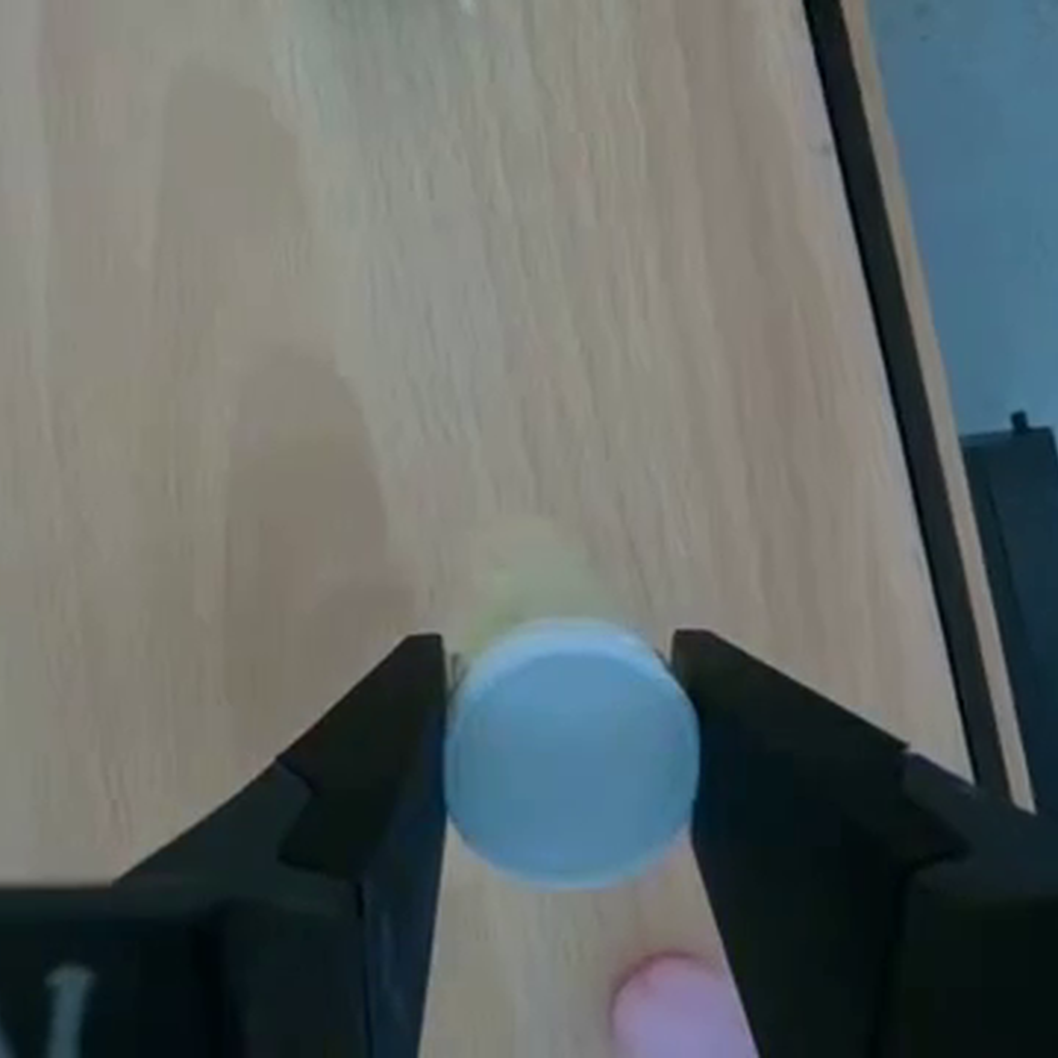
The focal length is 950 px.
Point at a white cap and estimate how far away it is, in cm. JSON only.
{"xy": [571, 739], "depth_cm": 8.8}
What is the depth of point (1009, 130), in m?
1.106
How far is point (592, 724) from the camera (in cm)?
8.8
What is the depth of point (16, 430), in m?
0.156
